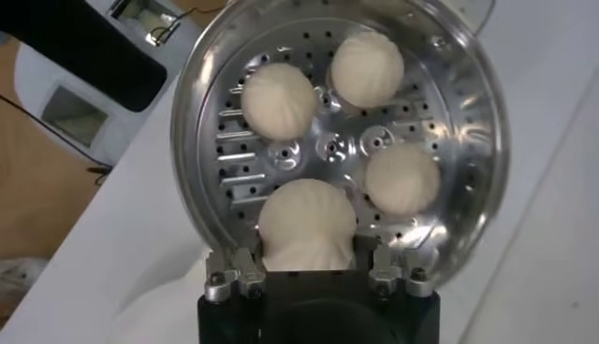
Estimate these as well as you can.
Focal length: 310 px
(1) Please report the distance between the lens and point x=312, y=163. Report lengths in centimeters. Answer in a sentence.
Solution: Looking through the camera, point x=312, y=163 is about 32.8 cm away.
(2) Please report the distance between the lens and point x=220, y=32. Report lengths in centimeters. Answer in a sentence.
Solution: Looking through the camera, point x=220, y=32 is about 26.5 cm away.
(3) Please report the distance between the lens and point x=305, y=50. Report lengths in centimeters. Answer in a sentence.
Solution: Looking through the camera, point x=305, y=50 is about 33.4 cm away.
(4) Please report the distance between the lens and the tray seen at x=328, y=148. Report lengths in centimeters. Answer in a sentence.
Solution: Looking through the camera, the tray seen at x=328, y=148 is about 33.0 cm away.
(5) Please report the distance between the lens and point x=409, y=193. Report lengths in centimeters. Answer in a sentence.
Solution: Looking through the camera, point x=409, y=193 is about 28.2 cm away.
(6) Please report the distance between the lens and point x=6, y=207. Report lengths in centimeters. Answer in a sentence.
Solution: Looking through the camera, point x=6, y=207 is about 110.7 cm away.
